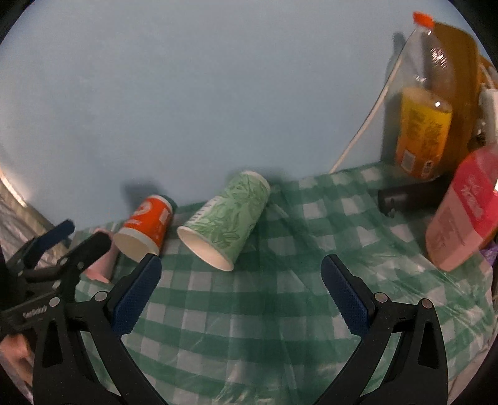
<question>Imagine a barrier running down the left edge of the frame. Which would be nearer to it sideways, the red paper cup near column 140, row 236 or the green patterned paper cup near column 217, row 234? Return JSON.</question>
<answer>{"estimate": "the red paper cup"}</answer>
<question>Is this statement true or false: the red paper cup near column 140, row 236 is not to the left of the green patterned paper cup near column 217, row 234? Return JSON.</question>
<answer>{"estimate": "false"}</answer>
